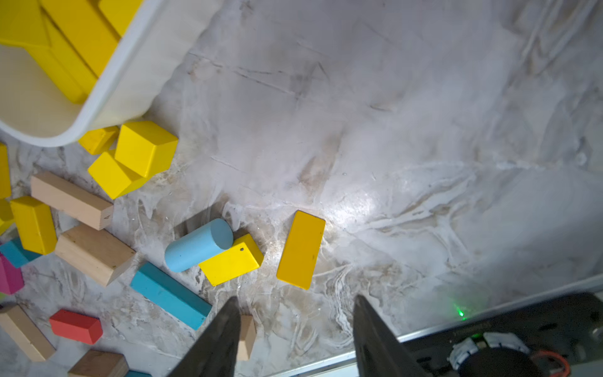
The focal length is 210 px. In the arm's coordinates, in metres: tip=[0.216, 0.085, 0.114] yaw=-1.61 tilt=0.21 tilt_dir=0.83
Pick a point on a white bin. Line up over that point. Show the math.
White bin: at (153, 32)
Where the gripper would land: (316, 207)
Offset right in the picture ≈ -0.089 m
Offset up in the picture ≈ 0.117 m
Picture right, in the arm's axes = (cos(yaw), sin(yaw)) = (cos(-1.61), sin(-1.61)) = (-0.039, -0.999)
Picture up, in the arm's axes = (-sin(yaw), cos(yaw)) = (0.999, -0.039)
Move = offset right × picture right + offset up × picture up = -0.089 × (-0.039, -0.999) + 0.117 × (0.999, -0.039) = (0.120, 0.084) m
Target = tip + move = (0.216, 0.085) + (0.120, 0.084) = (0.336, 0.169) m
Distance to move = √(0.120² + 0.084²) = 0.146 m
Lined up already (within 0.02 m)? 0.146 ≥ 0.02, so no
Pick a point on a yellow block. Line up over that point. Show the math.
Yellow block: at (302, 245)
Where the gripper would land: (316, 207)
Offset right in the picture ≈ -0.010 m
Offset up in the picture ≈ -0.025 m
Picture right, in the arm's axes = (cos(yaw), sin(yaw)) = (cos(-1.61), sin(-1.61)) = (-0.039, -0.999)
Picture up, in the arm's axes = (-sin(yaw), cos(yaw)) = (0.999, -0.039)
Move = offset right × picture right + offset up × picture up = -0.010 × (-0.039, -0.999) + (-0.025) × (0.999, -0.039) = (-0.025, 0.011) m
Target = tip + move = (0.216, 0.085) + (-0.025, 0.011) = (0.191, 0.096) m
Distance to move = √((-0.025)² + 0.011²) = 0.027 m
Lined up already (within 0.02 m)? 0.027 ≥ 0.02, so no
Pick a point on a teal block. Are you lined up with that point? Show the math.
Teal block: at (151, 283)
Where the gripper would land: (316, 207)
Offset right in the picture ≈ -0.178 m
Offset up in the picture ≈ -0.090 m
Picture right, in the arm's axes = (cos(yaw), sin(yaw)) = (cos(-1.61), sin(-1.61)) = (-0.039, -0.999)
Picture up, in the arm's axes = (-sin(yaw), cos(yaw)) = (0.999, -0.039)
Move = offset right × picture right + offset up × picture up = -0.178 × (-0.039, -0.999) + (-0.090) × (0.999, -0.039) = (-0.083, 0.181) m
Target = tip + move = (0.216, 0.085) + (-0.083, 0.181) = (0.133, 0.266) m
Distance to move = √((-0.083)² + 0.181²) = 0.199 m
Lined up (within 0.02 m)? 0.199 ≥ 0.02, so no
